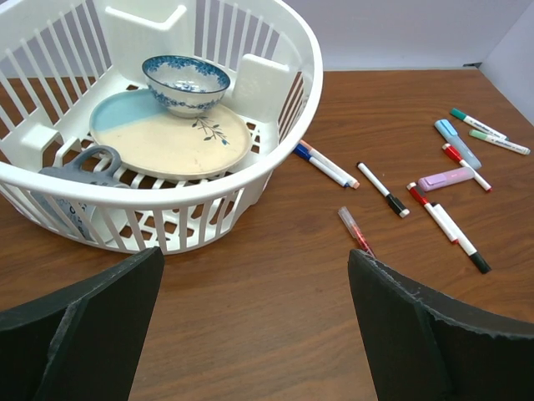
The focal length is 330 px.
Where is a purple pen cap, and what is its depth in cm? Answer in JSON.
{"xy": [430, 183], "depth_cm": 51.6}
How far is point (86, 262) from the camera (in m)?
0.36
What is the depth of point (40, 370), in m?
0.07
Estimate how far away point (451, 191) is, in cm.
53.8
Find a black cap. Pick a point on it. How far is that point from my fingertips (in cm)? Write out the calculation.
Where the fingertips would meet: pixel (254, 257), depth ≈ 14.8 cm
Black cap: pixel (481, 263), depth ≈ 45.9 cm
Forward = object depth − fingertip depth = 45.9 − 14.8 = 31.1 cm
Right of the fingertips ≈ 30.6 cm
Down from the fingertips ≈ 6.2 cm
Distance = √(forward² + right² + down²) = √(31.1² + 30.6² + 6.2²) = 44.1 cm
